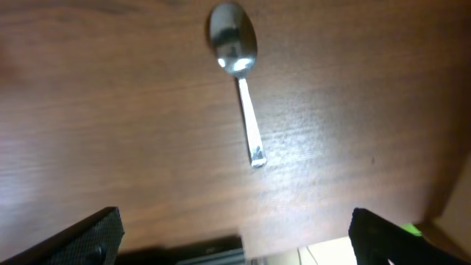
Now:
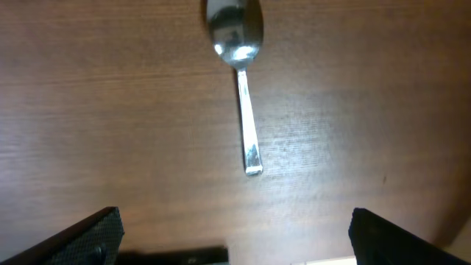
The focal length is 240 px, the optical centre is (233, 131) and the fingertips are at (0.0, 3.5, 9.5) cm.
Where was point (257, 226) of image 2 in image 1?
[266, 213]
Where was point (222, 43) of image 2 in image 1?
[224, 58]
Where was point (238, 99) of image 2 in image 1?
[240, 102]
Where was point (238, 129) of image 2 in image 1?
[242, 127]
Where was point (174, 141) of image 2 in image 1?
[186, 143]
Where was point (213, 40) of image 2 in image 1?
[216, 56]
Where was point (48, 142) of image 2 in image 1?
[69, 153]
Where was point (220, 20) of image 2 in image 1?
[221, 39]
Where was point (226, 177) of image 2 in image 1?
[234, 171]
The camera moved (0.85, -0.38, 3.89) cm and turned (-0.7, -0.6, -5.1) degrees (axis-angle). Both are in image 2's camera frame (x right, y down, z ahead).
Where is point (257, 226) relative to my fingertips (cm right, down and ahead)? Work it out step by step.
Same point in image 1: (266, 213)
Lens distortion: small
With the camera's turn undone = (266, 213) rotated by (0.7, 0.6, 5.1) degrees = (261, 213)
Disparity in y = 213 - 226 = -13 px
Pixels from centre = 213 - 131 = 82 px
Depth = (focal length * move down - pixels from centre * move ahead) / disparity = (240 * (-0.38) - 82 * 3.89) / (-13) = (-91.2 - 318.98) / (-13) = -410.18 / (-13) = 31.6 cm
Right of the camera = (x - centre x) * depth / focal length = (257 - 233) * 31.6 / 240 = 3.2 cm
Down from the camera = (y - centre y) * depth / focal length = (226 - 131) * 31.6 / 240 = 12.5 cm
Offset = (right, down, depth) - fingertips = (3.2, 12.5, 31.6) - (0.0, 3.5, 9.5) = (3.2, 9.0, 22.1) cm
Between the fingers? no
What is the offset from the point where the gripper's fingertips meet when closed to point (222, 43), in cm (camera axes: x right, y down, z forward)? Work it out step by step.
Same point in image 1: (224, 58)
Lens distortion: small
With the camera's turn undone = (224, 58) rotated by (0.7, 0.6, 5.1) degrees = (233, 54)
Disparity in x = 233 - 222 = 11 px
Pixels from centre = 233 - 233 = 0 px
Depth = (focal length * move right - pixels from centre * move ahead) / disparity = (240 * 0.85 - 0 * 3.89) / 11 = (204 - 0) / 11 = 204 / 11 = 18.5 cm
Right of the camera = (x - centre x) * depth / focal length = (222 - 233) * 18.5 / 240 = -0.8 cm
Down from the camera = (y - centre y) * depth / focal length = (43 - 131) * 18.5 / 240 = -6.8 cm
Offset = (right, down, depth) - fingertips = (-0.8, -6.8, 18.5) - (0.0, 3.5, 9.5) = (-0.8, -10.3, 9.0) cm
Between the fingers? no
